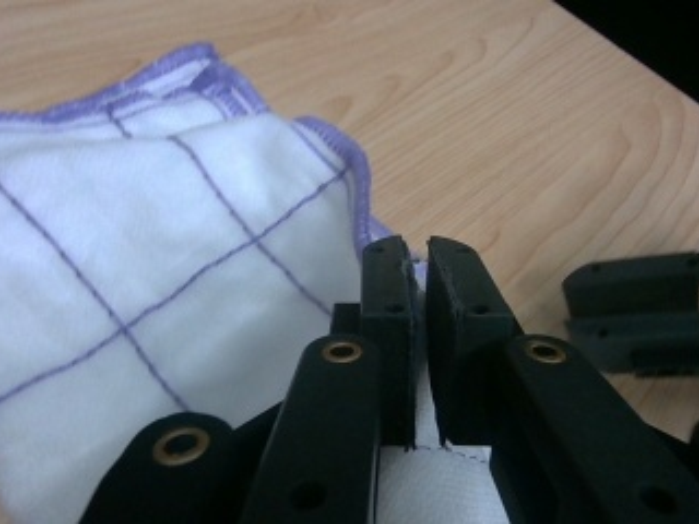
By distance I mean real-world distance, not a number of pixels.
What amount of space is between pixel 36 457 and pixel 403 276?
3.85 inches

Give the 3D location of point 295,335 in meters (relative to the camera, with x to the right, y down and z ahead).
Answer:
(-0.016, 0.023, 0.147)

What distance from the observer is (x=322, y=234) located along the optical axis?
169 mm

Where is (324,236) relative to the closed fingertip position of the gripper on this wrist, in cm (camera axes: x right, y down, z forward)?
(-2.4, -1.6, 5.6)

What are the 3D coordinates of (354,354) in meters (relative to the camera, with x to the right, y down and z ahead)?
(0.001, 0.014, 0.073)

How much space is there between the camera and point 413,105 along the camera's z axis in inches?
9.17

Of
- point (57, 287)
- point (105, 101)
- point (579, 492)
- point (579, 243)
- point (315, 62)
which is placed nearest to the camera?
point (579, 492)

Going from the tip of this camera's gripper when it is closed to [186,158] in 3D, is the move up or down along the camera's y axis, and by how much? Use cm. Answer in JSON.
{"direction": "up", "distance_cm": 4.4}

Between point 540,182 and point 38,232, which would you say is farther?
point 540,182

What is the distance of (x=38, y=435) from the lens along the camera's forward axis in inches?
4.60

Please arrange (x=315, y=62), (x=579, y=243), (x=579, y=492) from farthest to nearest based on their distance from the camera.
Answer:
(x=315, y=62) > (x=579, y=243) > (x=579, y=492)

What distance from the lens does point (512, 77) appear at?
10.58 inches

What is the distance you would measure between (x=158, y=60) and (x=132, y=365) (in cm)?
13.4

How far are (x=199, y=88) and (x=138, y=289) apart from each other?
9.5 cm

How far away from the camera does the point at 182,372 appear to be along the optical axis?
13.4 cm

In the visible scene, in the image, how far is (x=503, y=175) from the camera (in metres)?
0.219

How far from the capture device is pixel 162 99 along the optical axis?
188 mm

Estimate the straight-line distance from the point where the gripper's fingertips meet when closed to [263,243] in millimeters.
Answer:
66

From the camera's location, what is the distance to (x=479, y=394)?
0.077 metres

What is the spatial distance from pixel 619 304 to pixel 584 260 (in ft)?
0.172

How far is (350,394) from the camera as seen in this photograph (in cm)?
6.3

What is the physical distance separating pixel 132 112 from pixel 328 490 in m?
0.172

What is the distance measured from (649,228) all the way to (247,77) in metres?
0.203

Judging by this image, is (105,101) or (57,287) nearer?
(57,287)

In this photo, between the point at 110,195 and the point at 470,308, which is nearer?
the point at 470,308

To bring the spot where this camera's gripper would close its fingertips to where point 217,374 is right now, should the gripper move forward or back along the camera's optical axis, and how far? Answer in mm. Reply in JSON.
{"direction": "forward", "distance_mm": 21}

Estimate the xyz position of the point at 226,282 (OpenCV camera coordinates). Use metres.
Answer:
(-0.039, 0.007, 0.151)
